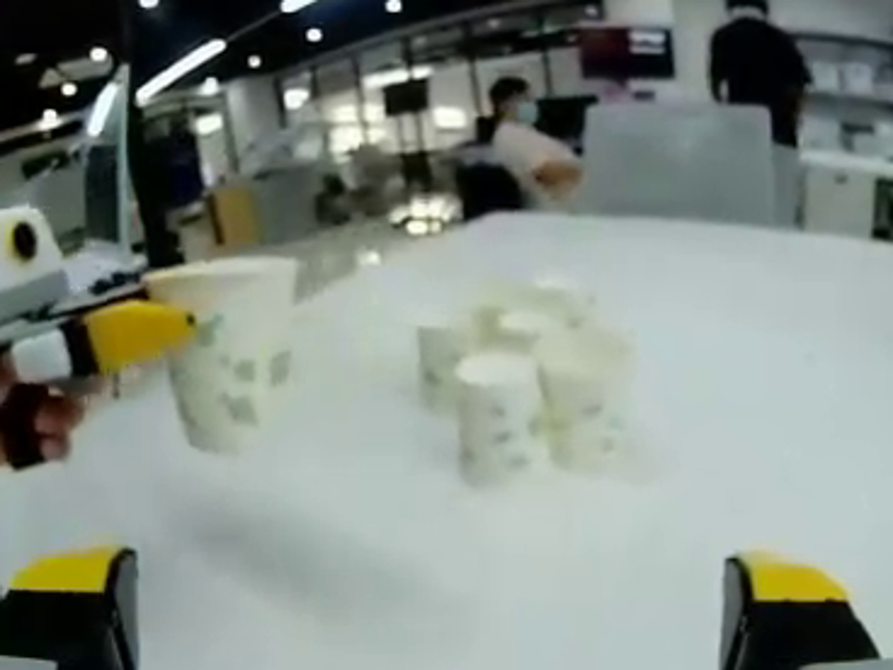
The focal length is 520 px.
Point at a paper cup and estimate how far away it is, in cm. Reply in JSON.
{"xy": [498, 384], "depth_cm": 31.4}
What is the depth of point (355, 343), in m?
0.625
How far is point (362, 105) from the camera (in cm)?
541.4
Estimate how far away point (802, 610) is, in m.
0.068
